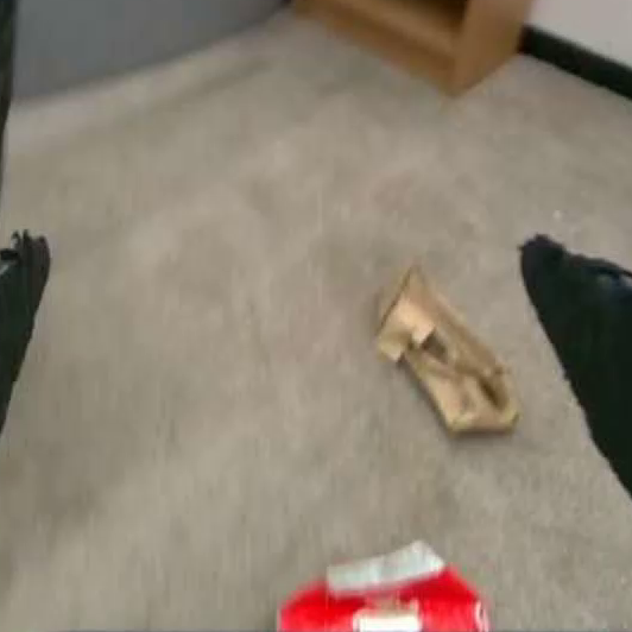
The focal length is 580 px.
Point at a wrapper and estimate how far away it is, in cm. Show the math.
Location: (384, 602)
Edge pixels: (302, 588), (473, 588)
Apparent size = 473 - 302 = 171 px
True size ~ 12.3 cm
Distance from the camera = focal length * true size / apparent size = 580 * 12.3 / 171 = 41.7 cm
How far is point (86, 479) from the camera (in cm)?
47.9
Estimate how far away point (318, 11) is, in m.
1.20
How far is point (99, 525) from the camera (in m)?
0.46
